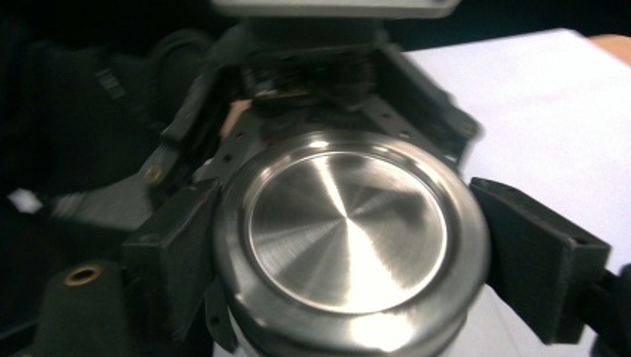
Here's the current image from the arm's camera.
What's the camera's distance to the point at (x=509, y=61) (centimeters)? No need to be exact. 44 cm
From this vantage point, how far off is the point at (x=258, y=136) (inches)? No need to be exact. 5 in
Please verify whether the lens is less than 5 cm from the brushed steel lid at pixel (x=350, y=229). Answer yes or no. no
